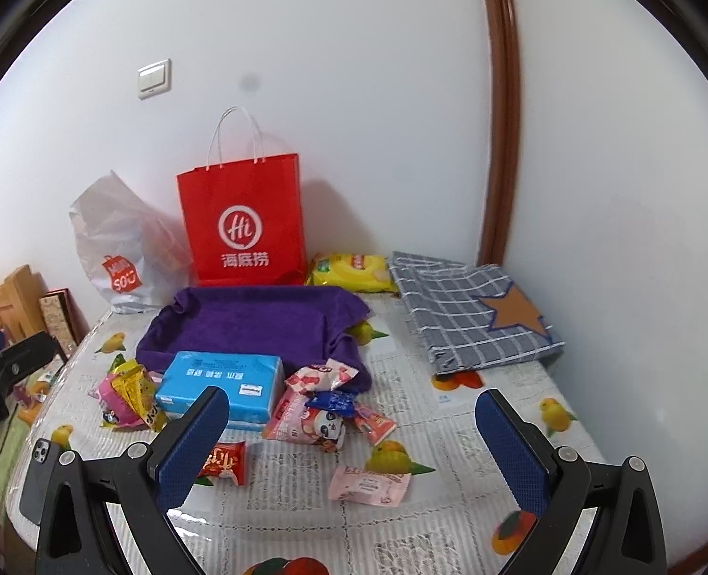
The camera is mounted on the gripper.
Going straight from the point at (x=596, y=272) to the white plastic bag near (x=120, y=259) covers 86 cm.
Checking the blue tissue pack near (x=237, y=372) against the grey checked cloth bag near (x=474, y=310), the one with less depth is the blue tissue pack.
The red candy near (x=224, y=462) has a depth from the camera of 24 cm.
The distance between the lens and the yellow chip bag near (x=351, y=271) is 58 cm.
The Euclidean distance from the blue tissue pack near (x=237, y=372) to the red paper bag near (x=246, y=226) measures 28 cm.
